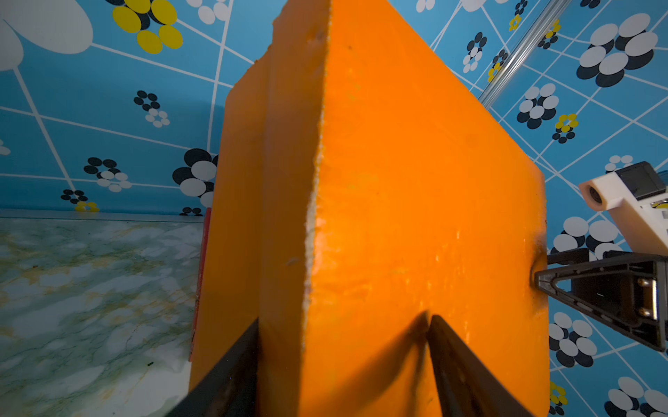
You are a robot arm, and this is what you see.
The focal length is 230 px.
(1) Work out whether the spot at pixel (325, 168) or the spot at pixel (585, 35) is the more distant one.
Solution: the spot at pixel (585, 35)
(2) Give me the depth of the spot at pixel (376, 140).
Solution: around 7.7 cm
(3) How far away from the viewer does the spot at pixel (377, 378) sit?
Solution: around 7.7 cm
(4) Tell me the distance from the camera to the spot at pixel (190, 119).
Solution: around 49.3 cm
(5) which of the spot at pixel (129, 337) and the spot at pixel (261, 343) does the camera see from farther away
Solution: the spot at pixel (129, 337)
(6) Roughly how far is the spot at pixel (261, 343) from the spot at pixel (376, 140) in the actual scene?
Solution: around 7.2 cm
